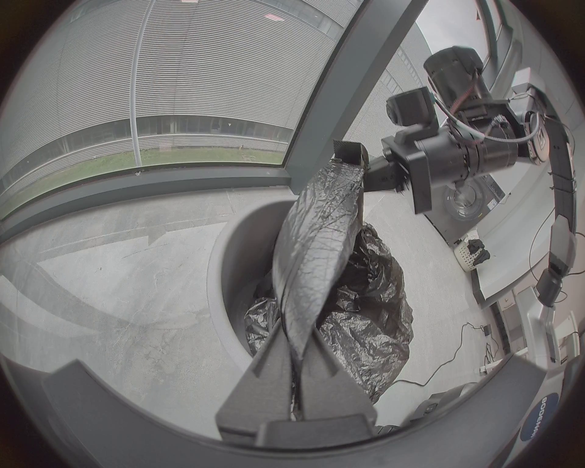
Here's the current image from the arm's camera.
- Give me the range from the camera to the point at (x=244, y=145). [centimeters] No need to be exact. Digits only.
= 50
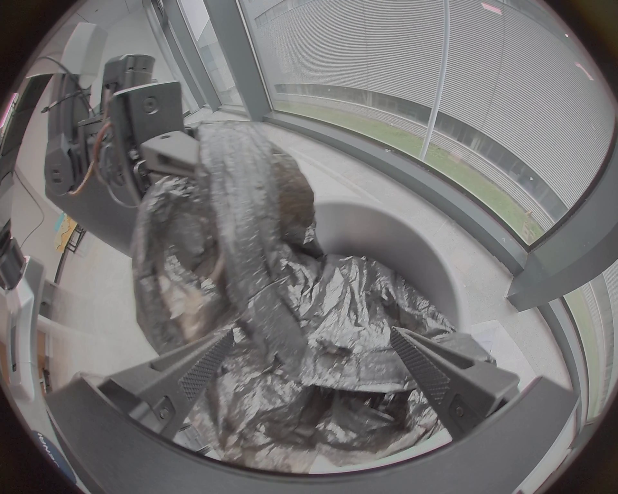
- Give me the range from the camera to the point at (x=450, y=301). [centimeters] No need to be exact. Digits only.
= 12
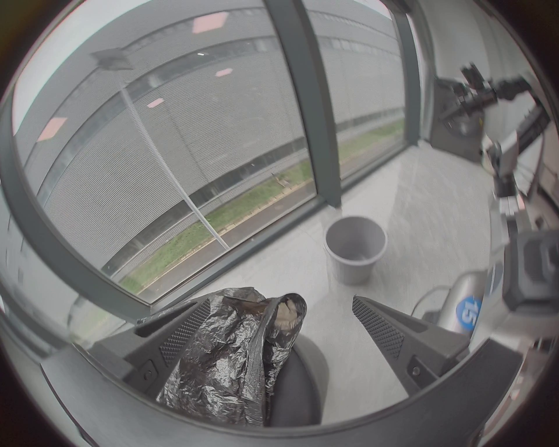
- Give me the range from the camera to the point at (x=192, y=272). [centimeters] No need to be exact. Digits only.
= 84
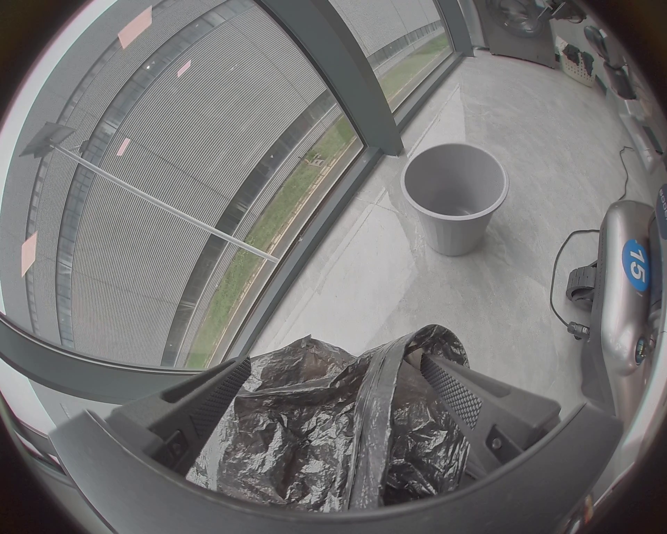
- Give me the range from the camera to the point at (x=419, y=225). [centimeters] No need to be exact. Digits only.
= 56
